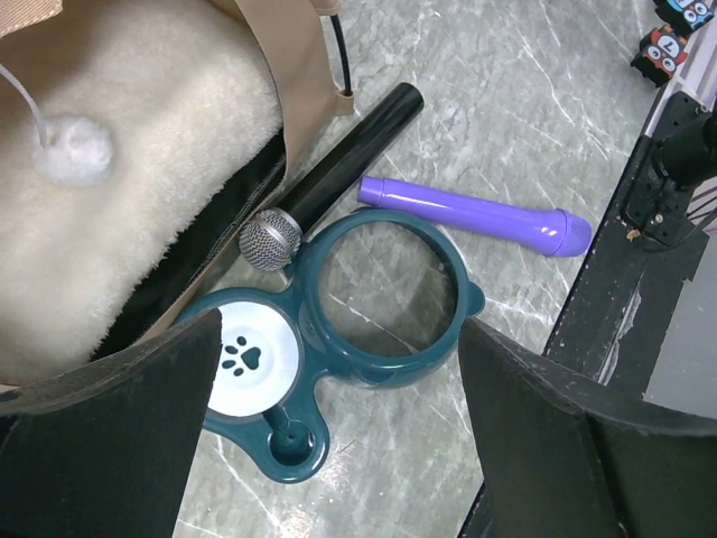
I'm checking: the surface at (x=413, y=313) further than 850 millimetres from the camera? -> No
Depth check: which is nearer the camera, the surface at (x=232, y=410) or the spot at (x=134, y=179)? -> The spot at (x=134, y=179)
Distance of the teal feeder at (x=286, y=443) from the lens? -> 345 millimetres
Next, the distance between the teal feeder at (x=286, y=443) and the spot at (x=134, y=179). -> 223 millimetres
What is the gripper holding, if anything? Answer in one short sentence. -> The gripper is open and does not appear to be holding anything.
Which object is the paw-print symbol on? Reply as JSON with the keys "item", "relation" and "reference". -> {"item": "paw-print symbol", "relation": "on", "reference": "white round dish"}
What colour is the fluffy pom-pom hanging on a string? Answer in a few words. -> White
